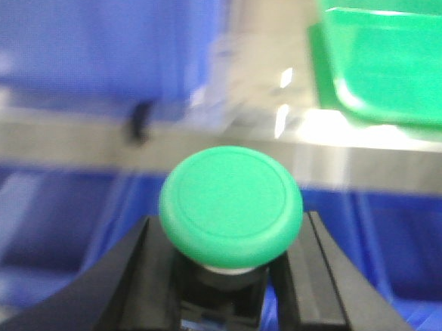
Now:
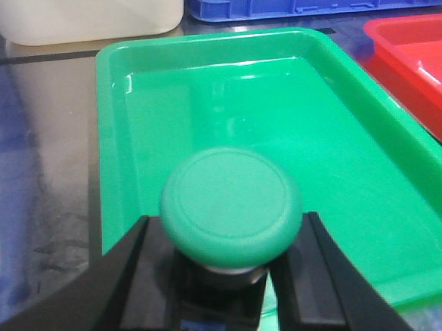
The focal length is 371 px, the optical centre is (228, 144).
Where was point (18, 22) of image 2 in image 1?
out of view
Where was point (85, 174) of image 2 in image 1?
[306, 54]
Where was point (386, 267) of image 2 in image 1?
out of view
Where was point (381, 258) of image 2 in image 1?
out of view
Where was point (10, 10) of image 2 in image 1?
out of view
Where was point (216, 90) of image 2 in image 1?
[394, 27]
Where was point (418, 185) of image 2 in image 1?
out of view
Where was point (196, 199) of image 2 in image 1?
moved
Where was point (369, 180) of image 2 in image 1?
out of view
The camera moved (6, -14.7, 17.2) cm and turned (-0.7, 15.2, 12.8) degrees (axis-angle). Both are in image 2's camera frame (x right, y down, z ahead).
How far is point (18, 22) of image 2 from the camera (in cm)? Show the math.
Same point in image 1: out of view, so can't triangulate
Depth by eye ~ 42.3 cm
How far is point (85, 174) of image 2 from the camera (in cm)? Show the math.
Same point in image 1: (306, 54)
Lens distortion: small
Without the rotation = (306, 54) rotated by (0.7, -15.2, -12.8) degrees = (185, 46)
Shift in y = 46 - 174 = -128 px
Pixels from centre = 46 - 144 = -98 px
Depth = (focal length * move down - pixels from centre * move ahead) / shift = (371 * (-14.7) - (-98) * 17.2) / (-128) = (-5453.7 - (-1685.6)) / (-128) = -3768.1 / (-128) = 29.4 cm
